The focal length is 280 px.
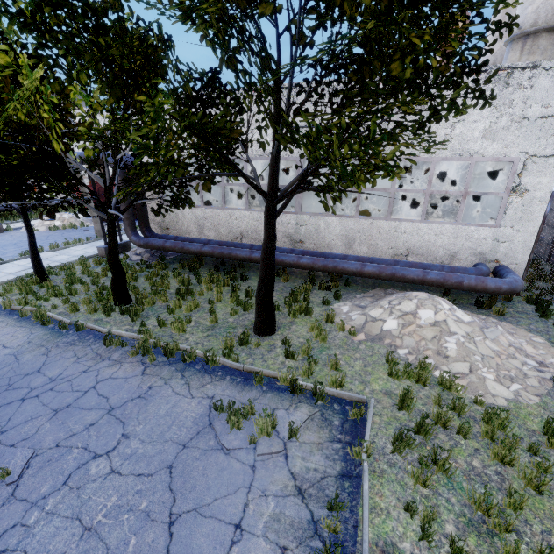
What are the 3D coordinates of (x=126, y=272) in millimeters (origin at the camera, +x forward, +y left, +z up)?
(13170, 7077, 230)

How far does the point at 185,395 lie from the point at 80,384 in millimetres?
2564

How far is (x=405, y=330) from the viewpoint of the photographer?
26.8 ft

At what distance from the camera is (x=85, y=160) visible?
10.5m

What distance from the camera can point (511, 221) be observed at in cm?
1054

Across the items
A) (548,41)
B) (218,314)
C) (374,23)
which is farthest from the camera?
(548,41)

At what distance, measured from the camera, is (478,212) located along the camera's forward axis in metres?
16.4

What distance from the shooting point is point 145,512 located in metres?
4.13

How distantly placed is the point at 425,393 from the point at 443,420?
0.90 metres

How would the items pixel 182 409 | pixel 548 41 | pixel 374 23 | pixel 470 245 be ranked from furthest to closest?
pixel 548 41, pixel 470 245, pixel 182 409, pixel 374 23

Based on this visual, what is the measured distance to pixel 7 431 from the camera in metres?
5.34

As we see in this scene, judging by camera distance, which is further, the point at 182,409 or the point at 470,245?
the point at 470,245

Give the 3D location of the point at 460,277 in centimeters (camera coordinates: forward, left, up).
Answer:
(989, -646, -1)

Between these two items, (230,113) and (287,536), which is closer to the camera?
(287,536)

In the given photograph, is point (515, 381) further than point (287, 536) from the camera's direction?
Yes

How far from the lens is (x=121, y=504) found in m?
4.22

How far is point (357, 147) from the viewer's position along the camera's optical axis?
6.15m

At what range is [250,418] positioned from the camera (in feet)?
18.7

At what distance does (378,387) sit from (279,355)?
102 inches

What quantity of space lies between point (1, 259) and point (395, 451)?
19.2 m

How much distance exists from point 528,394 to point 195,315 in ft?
30.2

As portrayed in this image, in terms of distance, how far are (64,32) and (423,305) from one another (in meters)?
10.3

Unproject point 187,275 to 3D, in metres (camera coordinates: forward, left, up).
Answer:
(12.11, 3.89, 0.06)
